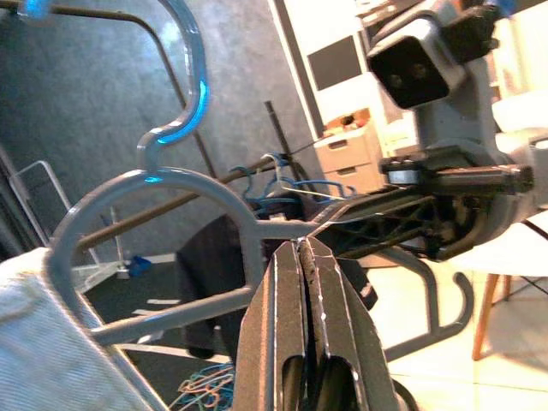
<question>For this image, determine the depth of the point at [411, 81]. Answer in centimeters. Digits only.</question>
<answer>17.7</answer>
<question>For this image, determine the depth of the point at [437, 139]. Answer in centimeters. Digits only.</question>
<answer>19.0</answer>
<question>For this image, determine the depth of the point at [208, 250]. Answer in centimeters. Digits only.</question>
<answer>80.5</answer>
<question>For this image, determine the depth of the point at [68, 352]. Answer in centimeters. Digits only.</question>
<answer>12.9</answer>
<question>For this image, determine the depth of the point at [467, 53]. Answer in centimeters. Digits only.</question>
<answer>16.2</answer>
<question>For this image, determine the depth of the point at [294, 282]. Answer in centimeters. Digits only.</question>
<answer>8.2</answer>
